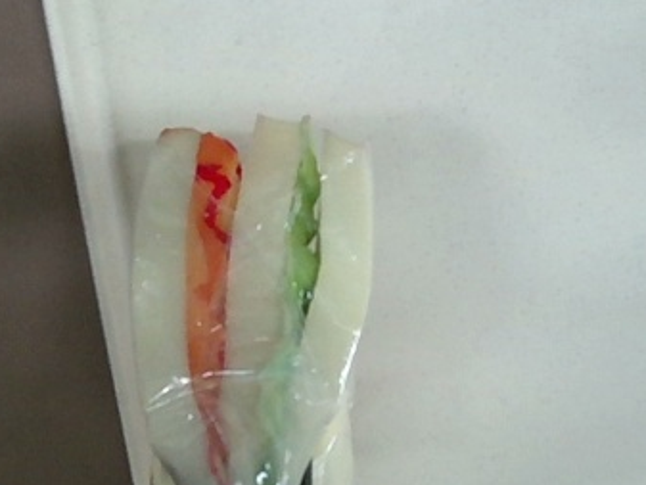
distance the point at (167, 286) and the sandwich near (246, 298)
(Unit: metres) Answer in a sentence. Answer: As the crow flies, the point at (167, 286) to the sandwich near (246, 298) is 0.015 metres.
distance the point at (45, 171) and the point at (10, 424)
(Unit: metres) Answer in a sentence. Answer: As the crow flies, the point at (45, 171) to the point at (10, 424) is 0.082 metres.
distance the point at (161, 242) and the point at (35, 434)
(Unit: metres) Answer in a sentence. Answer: As the crow flies, the point at (161, 242) to the point at (35, 434) is 0.127 metres.
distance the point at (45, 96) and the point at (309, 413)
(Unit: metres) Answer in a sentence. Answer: As the crow flies, the point at (45, 96) to the point at (309, 413) is 0.132 metres.
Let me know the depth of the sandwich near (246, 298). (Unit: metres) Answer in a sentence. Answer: Seen from the camera, the sandwich near (246, 298) lies at a depth of 0.136 metres.
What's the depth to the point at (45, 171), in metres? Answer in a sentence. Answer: The photo places the point at (45, 171) at a depth of 0.217 metres.
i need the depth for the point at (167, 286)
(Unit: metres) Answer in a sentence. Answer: The camera is separated from the point at (167, 286) by 0.139 metres.
